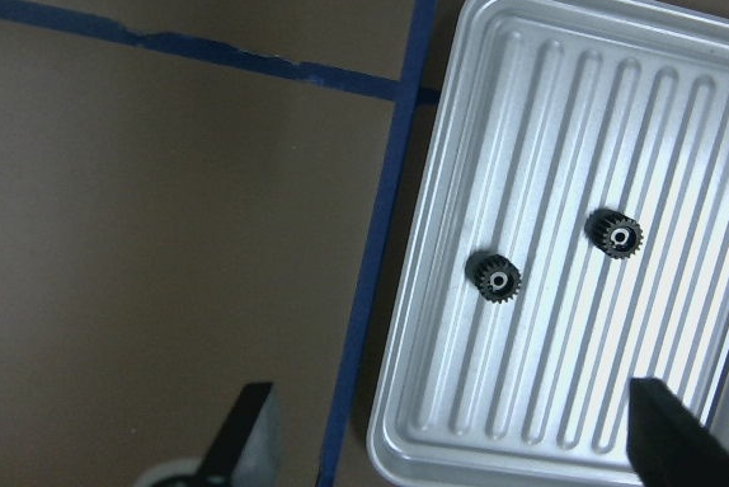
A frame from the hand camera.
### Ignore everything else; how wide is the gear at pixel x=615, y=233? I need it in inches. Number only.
1.1

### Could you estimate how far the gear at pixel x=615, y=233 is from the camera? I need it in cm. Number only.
29.0

